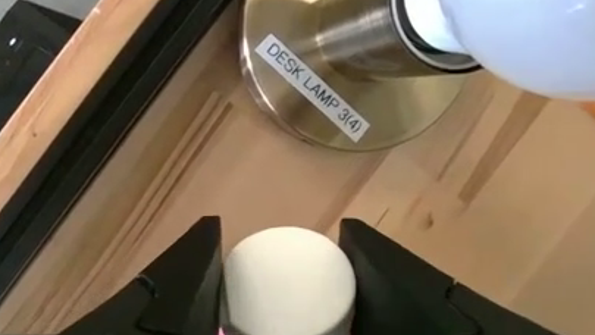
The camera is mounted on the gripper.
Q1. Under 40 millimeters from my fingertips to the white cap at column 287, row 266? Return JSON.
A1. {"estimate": true}

